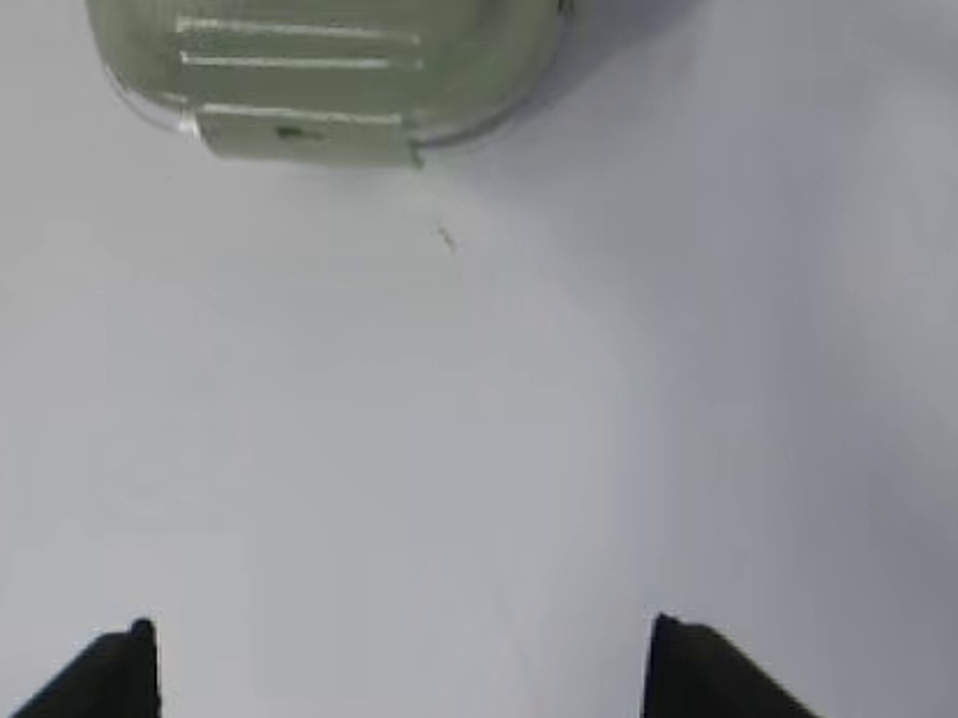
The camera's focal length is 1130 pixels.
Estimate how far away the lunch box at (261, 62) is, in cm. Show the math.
Real size ≈ 9.4 cm
Edge pixels: (102, 62), (555, 62)
Apparent size = 555 - 102 = 453 px
Depth = focal length × real size / apparent size = 1130 × 9.4 / 453 = 23.4 cm
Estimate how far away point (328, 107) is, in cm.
22.6
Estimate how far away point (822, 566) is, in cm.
25.7
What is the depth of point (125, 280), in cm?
29.5
